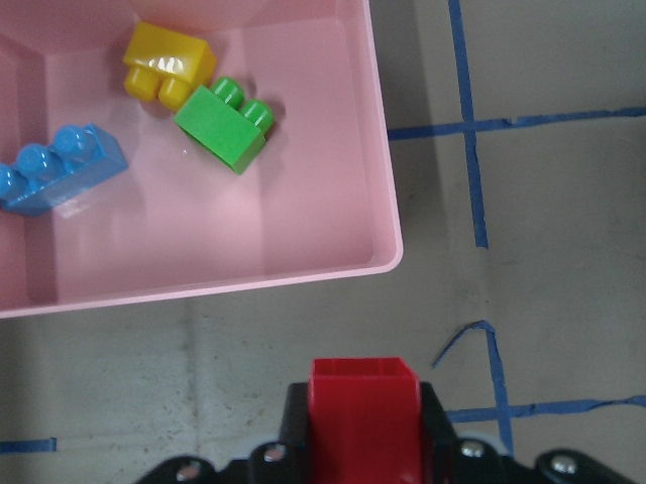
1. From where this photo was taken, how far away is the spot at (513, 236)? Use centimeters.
Around 39.6 cm.
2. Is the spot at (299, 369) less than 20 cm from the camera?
No.
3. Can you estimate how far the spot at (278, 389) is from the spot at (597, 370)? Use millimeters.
Around 262 mm.
